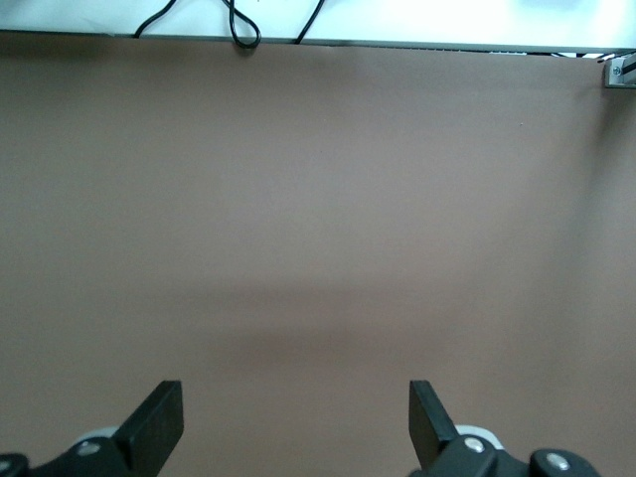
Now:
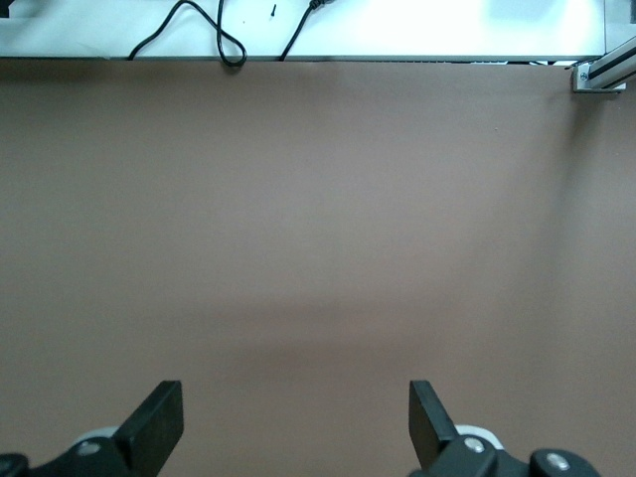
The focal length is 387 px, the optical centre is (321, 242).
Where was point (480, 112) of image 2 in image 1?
[505, 106]
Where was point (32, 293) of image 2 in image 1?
[29, 283]
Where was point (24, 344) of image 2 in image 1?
[20, 335]
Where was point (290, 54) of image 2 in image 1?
[307, 37]
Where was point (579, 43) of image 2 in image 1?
[612, 35]
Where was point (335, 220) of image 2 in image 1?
[349, 215]
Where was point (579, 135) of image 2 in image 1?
[608, 133]
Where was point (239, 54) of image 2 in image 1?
[253, 35]
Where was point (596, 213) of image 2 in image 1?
[622, 215]
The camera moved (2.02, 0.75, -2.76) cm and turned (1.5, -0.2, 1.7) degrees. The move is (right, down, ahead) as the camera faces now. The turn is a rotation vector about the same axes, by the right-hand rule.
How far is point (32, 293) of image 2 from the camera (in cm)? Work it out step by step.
Same point in image 1: (29, 283)
Lens distortion: small
Corrected for the turn = (29, 283) rotated by (-1.5, 0.2, -1.7) degrees = (32, 302)
Shift in y = 302 - 293 = 9 px, too small to triangulate
Depth by eye ≈ 56.5 cm
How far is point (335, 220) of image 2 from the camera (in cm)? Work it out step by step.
Same point in image 1: (349, 215)
Lens distortion: small
Corrected for the turn = (349, 215) rotated by (-1.5, 0.2, -1.7) degrees = (350, 224)
Shift in x = 350 - 335 = 15 px
Pixels from centre = 350 - 321 = 29 px
Depth = (focal length · move right - pixels from centre · move ahead) / shift = (387 · 2.02 - 29 · (-2.76)) / 15 = (781.74 - (-80.04)) / 15 = 861.78 / 15 = 57.5 cm
